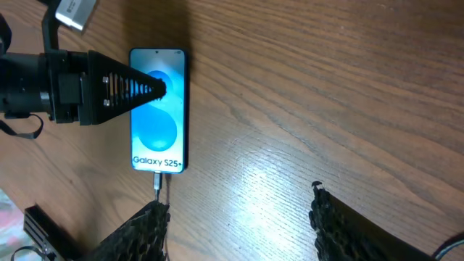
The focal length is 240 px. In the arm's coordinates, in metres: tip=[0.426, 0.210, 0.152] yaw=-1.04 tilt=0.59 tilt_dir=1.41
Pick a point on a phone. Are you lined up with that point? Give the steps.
Phone: at (158, 118)
Going straight down, the gripper lands at: (303, 154)
Offset right in the image ≈ -0.176 m
Offset up in the image ≈ 0.035 m
Image right, in the arm's axes = (cos(yaw), sin(yaw)) = (cos(-1.04), sin(-1.04)) = (0.506, -0.862)
Image up, in the arm's axes = (-sin(yaw), cos(yaw)) = (0.862, 0.506)
Move = offset right · image right + offset up · image up = -0.176 · (0.506, -0.862) + 0.035 · (0.862, 0.506) = (-0.059, 0.169) m
Goal = tip + move = (0.426, 0.210) + (-0.059, 0.169) = (0.367, 0.379) m
Length of the move = √((-0.059)² + 0.169²) = 0.179 m
Lined up (within 0.02 m)? 0.179 ≥ 0.02, so no
